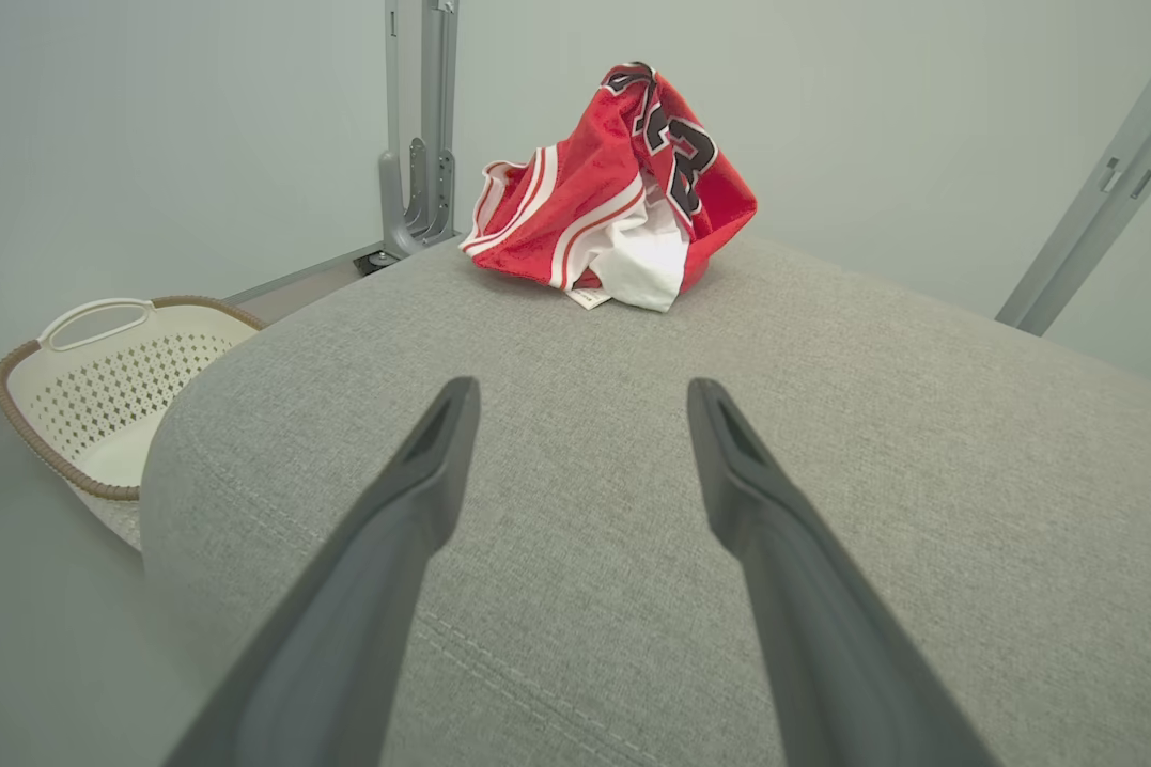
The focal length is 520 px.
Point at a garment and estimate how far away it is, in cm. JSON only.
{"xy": [612, 215], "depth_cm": 32.4}
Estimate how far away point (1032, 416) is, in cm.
29.9
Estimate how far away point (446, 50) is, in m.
0.82
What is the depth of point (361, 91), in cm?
74.8
